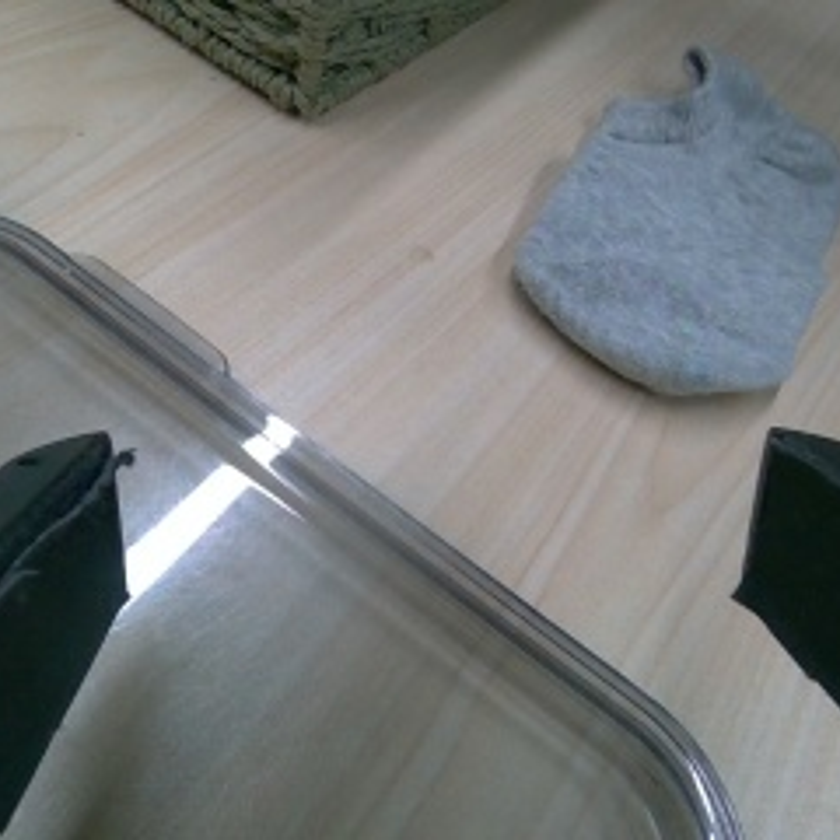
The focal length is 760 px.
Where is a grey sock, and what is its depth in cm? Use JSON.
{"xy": [684, 232], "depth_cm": 21.8}
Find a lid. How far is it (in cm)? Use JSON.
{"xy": [330, 694], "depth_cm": 12.6}
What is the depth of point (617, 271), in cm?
19.8
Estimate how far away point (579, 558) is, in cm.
15.2
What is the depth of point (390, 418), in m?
0.160
